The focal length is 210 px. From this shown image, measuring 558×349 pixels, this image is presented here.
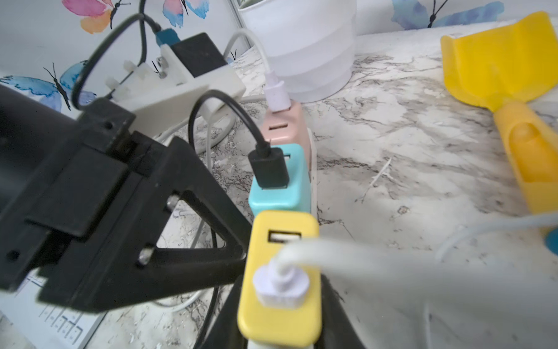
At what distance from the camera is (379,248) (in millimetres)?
133

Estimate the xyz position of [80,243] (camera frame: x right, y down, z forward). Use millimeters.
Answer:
(-68, 22, 70)

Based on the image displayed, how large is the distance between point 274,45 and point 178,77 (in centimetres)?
13.1

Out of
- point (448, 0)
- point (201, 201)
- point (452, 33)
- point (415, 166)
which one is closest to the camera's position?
point (201, 201)

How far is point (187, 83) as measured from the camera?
12.5cm

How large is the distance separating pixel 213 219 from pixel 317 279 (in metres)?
0.060

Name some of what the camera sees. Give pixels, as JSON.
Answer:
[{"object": "white plug", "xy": [279, 287]}, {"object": "yellow charger", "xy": [284, 224]}, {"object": "pink charger", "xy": [284, 126]}, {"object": "teal charger", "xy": [278, 194]}]

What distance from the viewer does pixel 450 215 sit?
12.9cm

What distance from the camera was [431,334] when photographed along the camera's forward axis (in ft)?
0.333

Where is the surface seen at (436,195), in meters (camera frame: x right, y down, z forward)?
(0.104, 0.012, 0.140)

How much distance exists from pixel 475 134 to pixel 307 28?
6.42 inches

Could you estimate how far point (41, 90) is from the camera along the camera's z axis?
1.391ft

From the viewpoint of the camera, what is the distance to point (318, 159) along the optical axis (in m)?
0.204

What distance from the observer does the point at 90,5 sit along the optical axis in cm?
42.1

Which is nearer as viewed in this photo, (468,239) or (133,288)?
(133,288)

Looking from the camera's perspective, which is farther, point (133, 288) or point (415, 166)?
point (415, 166)

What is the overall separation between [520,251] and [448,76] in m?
0.140

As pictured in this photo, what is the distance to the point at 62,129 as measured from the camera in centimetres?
8.4
